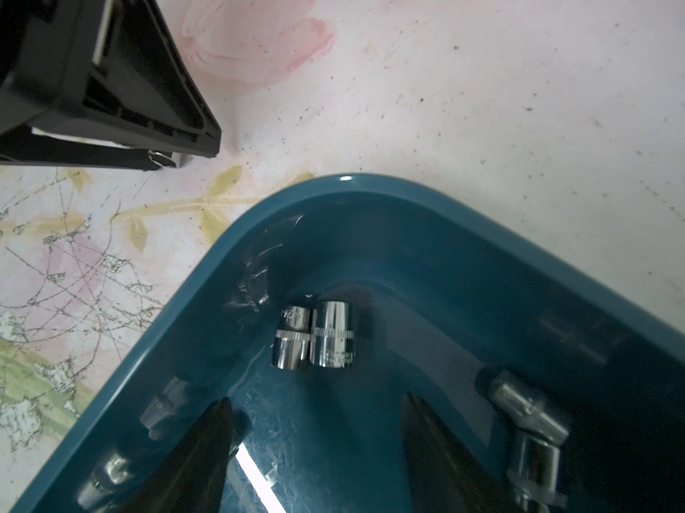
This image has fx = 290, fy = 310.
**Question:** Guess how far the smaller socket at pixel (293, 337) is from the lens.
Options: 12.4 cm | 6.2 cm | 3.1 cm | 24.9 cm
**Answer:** 12.4 cm

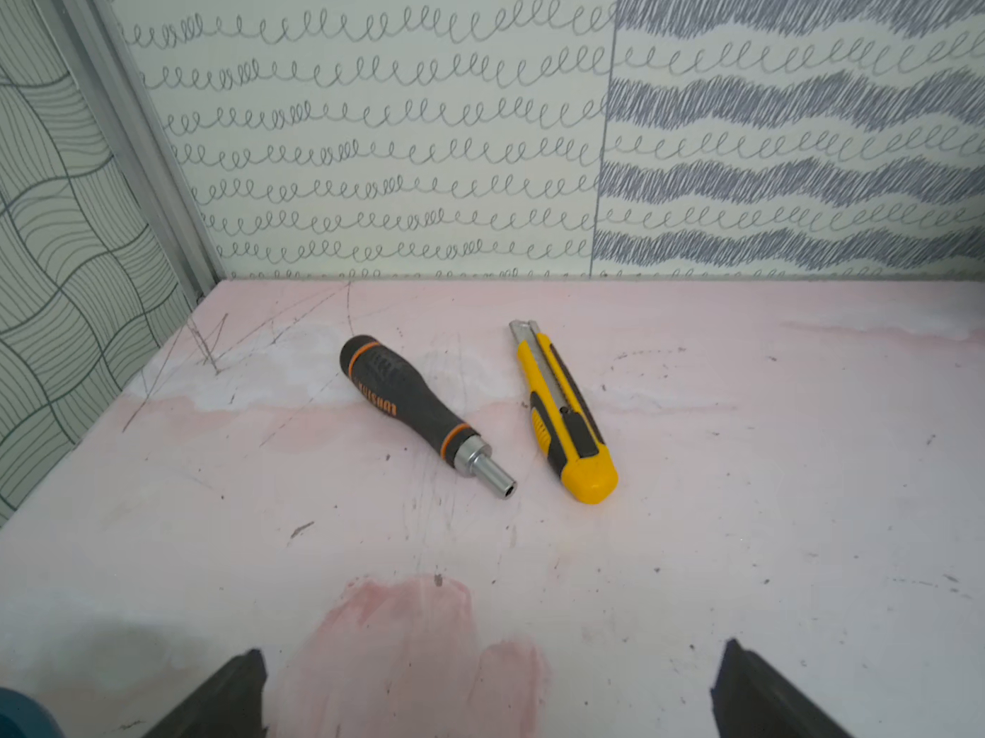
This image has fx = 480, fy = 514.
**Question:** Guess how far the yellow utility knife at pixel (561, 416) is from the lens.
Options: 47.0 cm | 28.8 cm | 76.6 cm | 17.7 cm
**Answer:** 28.8 cm

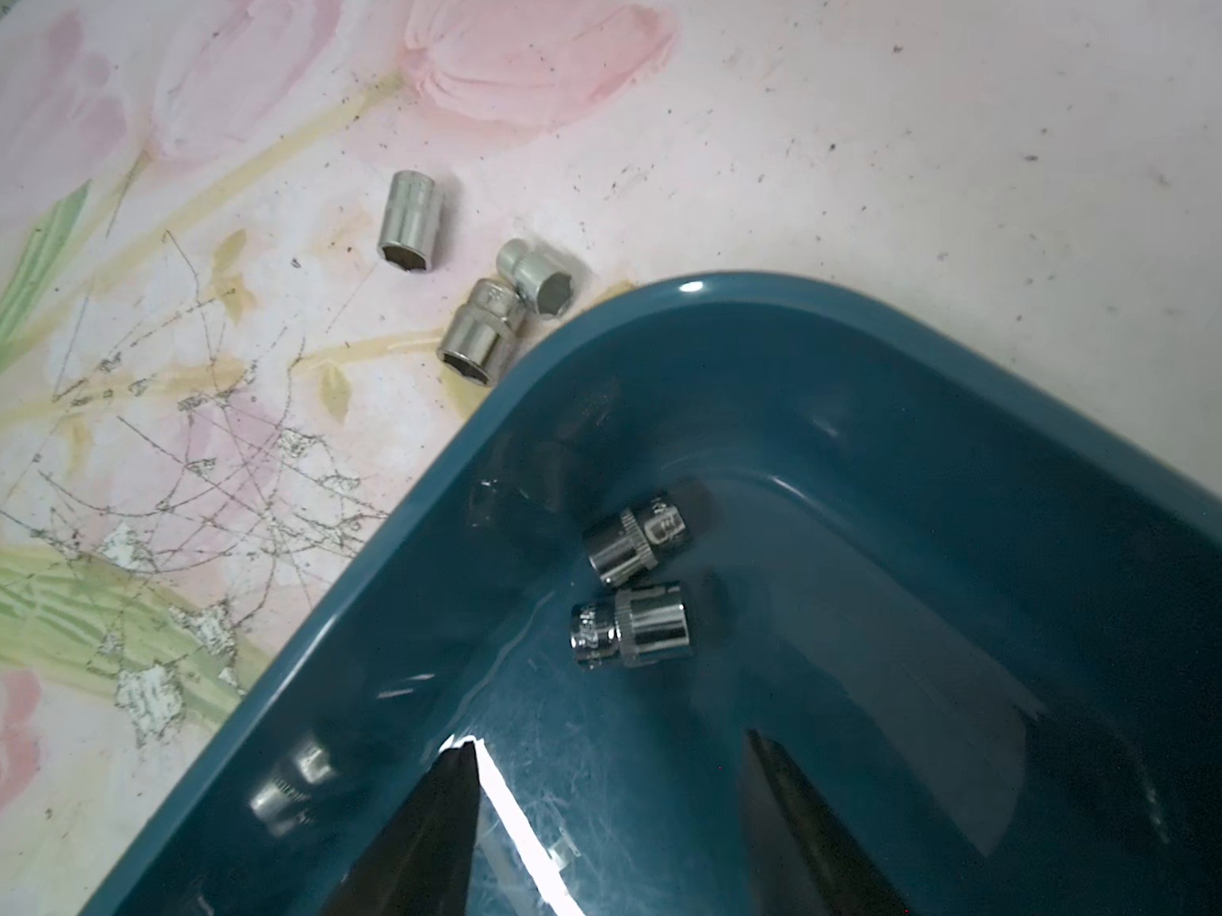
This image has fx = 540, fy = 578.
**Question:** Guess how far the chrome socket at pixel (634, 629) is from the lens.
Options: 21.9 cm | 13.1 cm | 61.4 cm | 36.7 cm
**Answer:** 13.1 cm

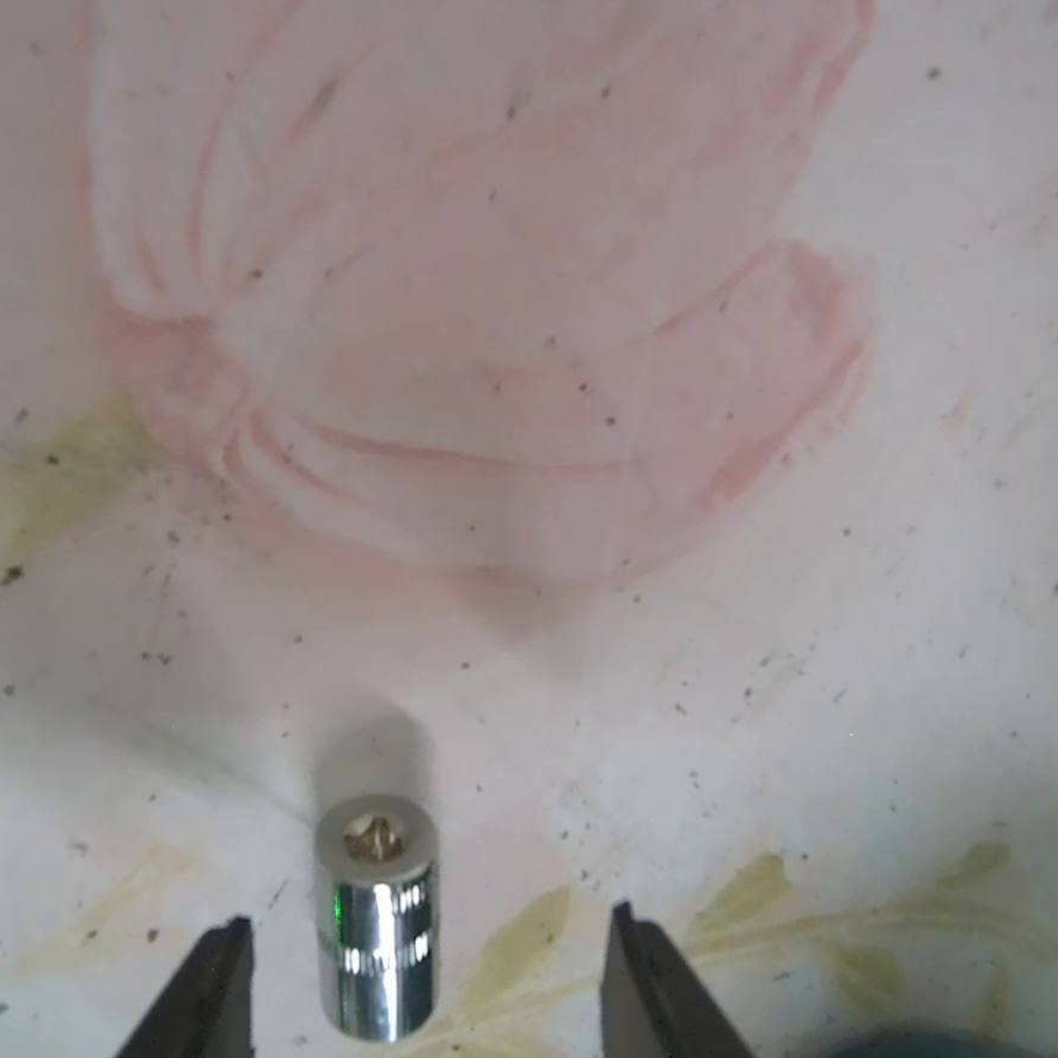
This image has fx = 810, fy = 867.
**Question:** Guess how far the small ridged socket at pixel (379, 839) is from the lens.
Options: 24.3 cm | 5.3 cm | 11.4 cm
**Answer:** 11.4 cm

